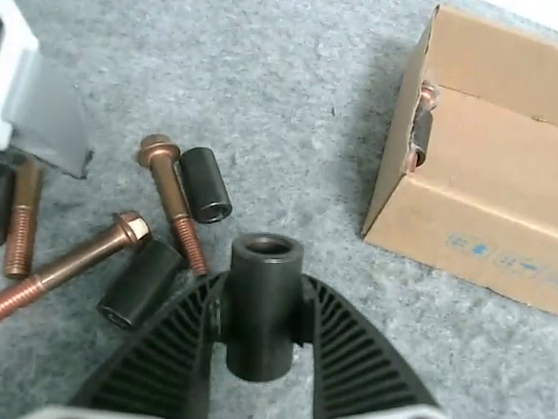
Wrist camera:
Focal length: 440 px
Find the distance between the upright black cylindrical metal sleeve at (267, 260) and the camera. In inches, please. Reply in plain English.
Maybe 4.5 inches.

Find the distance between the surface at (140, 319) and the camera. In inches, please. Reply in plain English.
Maybe 6.9 inches.

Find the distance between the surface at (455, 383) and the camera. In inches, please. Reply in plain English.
Maybe 7.5 inches.

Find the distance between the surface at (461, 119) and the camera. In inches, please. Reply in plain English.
Maybe 11.4 inches.

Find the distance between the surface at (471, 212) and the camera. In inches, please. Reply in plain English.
Maybe 7.1 inches.

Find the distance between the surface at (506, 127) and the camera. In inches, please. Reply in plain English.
Maybe 11.6 inches.

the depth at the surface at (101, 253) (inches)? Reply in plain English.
Depth: 7.4 inches.

